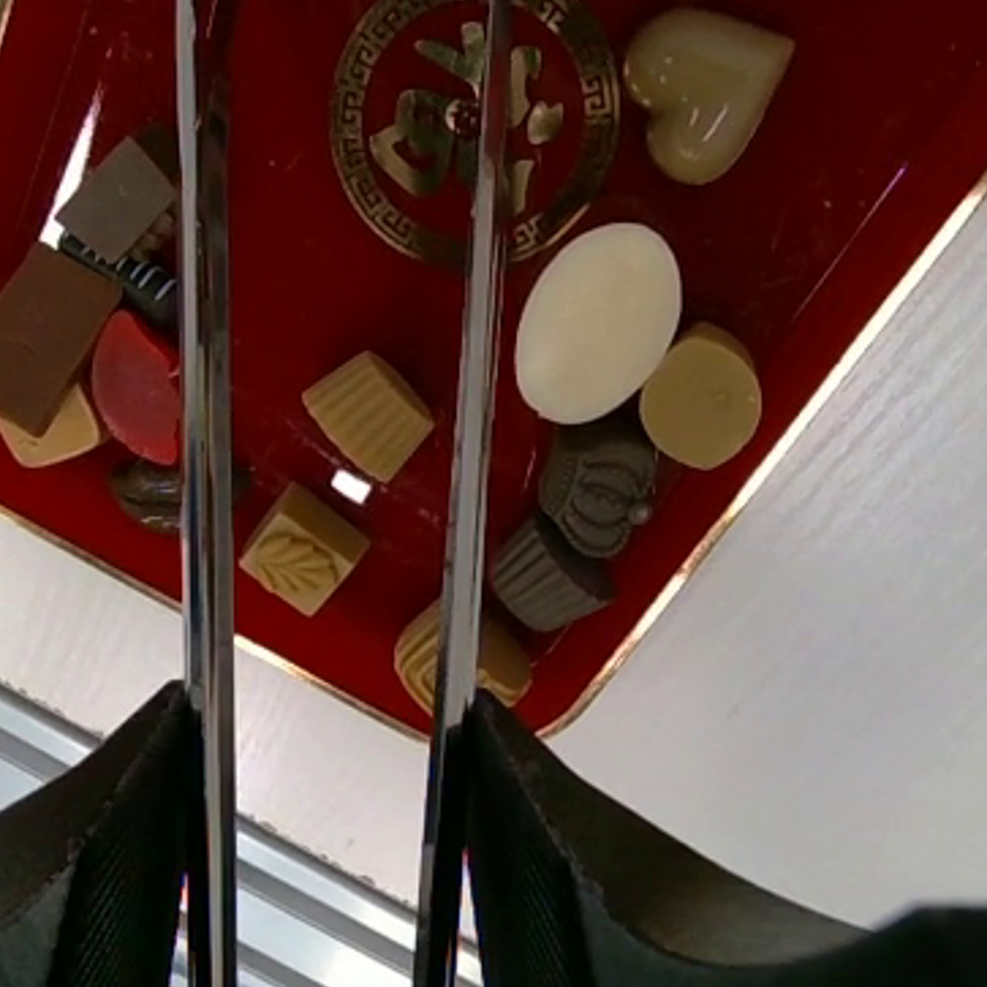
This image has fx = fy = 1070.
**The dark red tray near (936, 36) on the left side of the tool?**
No

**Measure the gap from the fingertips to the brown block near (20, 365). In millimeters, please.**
Around 111 millimeters

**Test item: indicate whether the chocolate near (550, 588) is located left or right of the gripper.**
Right

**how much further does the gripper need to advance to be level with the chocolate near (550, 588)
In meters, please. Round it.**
Around 0.06 meters

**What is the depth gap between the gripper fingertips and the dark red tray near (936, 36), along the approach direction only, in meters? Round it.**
Around 0.10 meters

